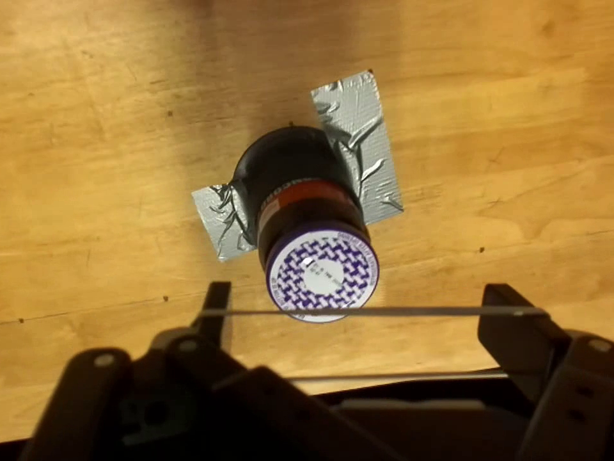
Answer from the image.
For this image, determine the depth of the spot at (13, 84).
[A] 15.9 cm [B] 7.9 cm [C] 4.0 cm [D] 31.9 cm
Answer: [D]
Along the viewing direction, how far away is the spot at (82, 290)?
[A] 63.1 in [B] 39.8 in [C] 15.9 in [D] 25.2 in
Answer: [C]
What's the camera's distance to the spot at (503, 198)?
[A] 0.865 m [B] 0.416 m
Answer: [B]
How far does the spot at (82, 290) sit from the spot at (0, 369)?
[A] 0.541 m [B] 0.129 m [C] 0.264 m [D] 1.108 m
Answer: [B]
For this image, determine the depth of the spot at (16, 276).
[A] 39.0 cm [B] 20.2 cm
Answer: [A]
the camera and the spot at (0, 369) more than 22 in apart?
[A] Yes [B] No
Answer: [B]
